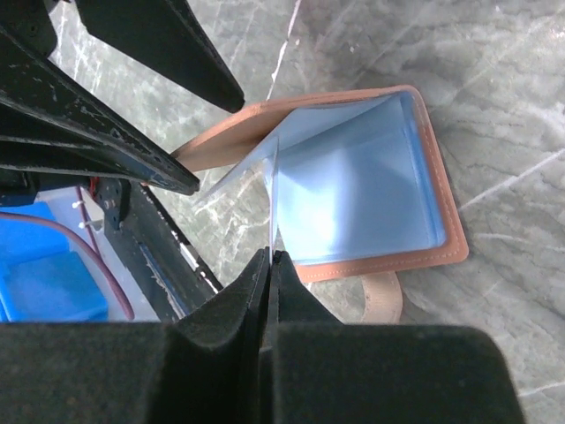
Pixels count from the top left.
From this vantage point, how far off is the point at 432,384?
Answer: About 0.03 meters.
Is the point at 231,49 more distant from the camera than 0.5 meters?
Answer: No.
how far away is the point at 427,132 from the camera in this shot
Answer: About 0.16 meters.
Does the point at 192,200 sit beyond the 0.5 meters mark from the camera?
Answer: No.
